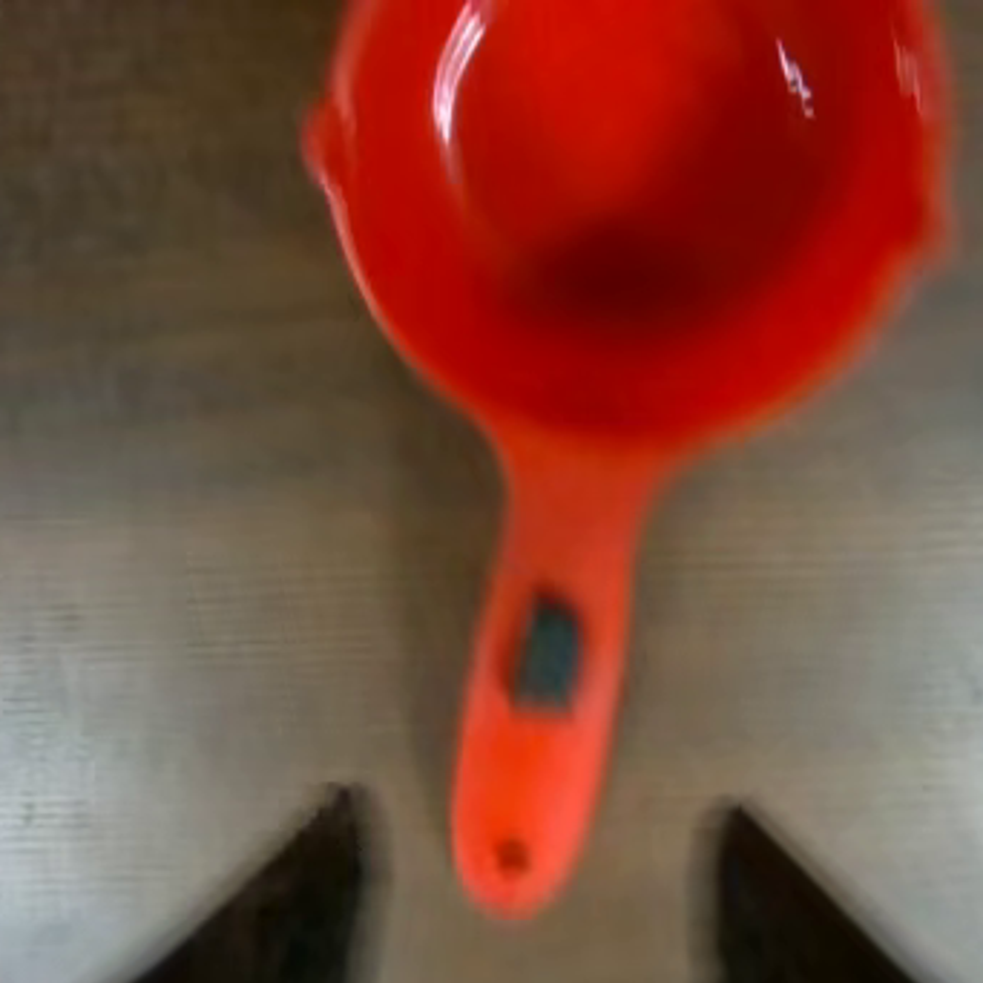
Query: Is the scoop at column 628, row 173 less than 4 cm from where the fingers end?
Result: No
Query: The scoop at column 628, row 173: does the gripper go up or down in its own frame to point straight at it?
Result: Up
